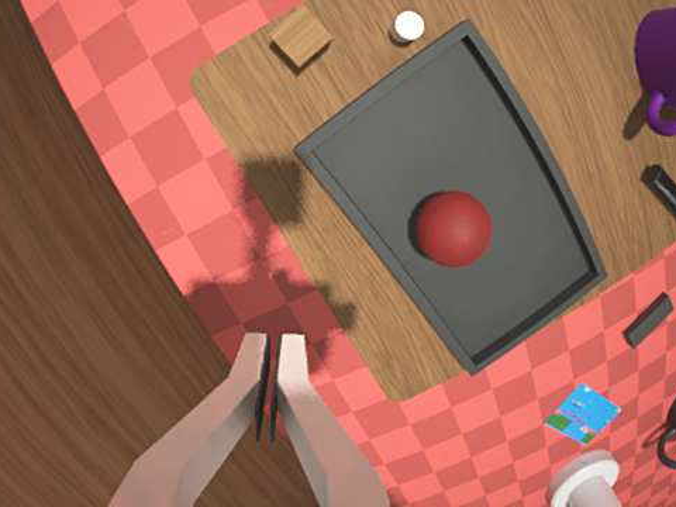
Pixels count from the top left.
- Say whether the ball at <454, 228> is located less than 18cm from the camera that shot this. Write 1 for yes and 0 for no.
= 0
- Let me know the depth of the cap at <406, 27>. Report lengths in cm.
= 22.5
- Check whether the tray at <479, 155> lies at a greater depth than the card at <582, 414>. Write 1 for yes and 0 for no.
= 0
- Looking at this photo, would you say pixel <466, 72> is nearer to the camera than the block at <648, 320>? Write 1 for yes and 0 for no.
= 1
- Can you see whether the bolt at <669, 190> or the cube at <300, 37> is farther from the camera?
= bolt
